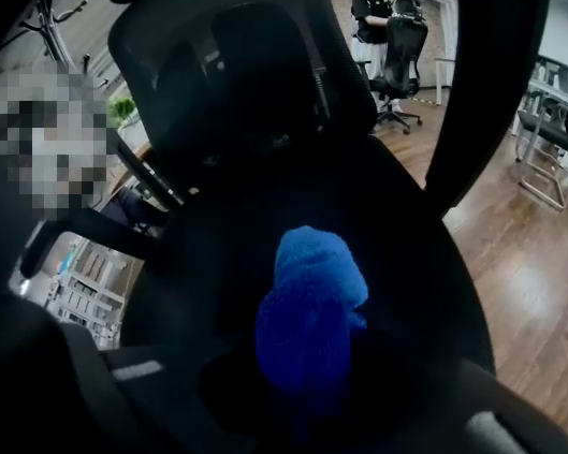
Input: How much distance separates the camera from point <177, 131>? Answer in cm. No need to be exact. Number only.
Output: 29
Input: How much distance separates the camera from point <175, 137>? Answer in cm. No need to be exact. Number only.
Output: 30
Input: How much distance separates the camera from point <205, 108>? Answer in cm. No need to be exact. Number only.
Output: 26
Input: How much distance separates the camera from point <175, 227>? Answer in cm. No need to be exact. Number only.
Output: 34
